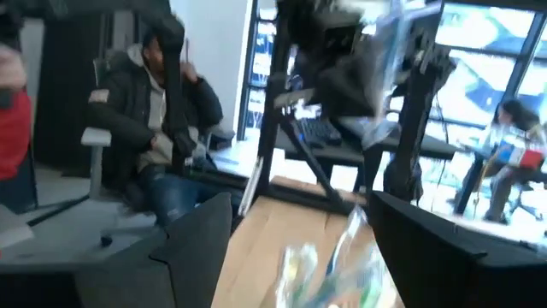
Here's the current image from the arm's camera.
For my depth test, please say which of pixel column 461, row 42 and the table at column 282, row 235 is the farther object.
pixel column 461, row 42

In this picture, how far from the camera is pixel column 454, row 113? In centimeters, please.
about 330.4 cm

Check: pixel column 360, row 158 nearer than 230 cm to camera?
yes

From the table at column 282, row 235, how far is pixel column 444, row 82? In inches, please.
about 18.1 in

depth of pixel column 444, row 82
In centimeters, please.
about 55.3 cm

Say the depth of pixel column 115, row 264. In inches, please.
about 2.1 in

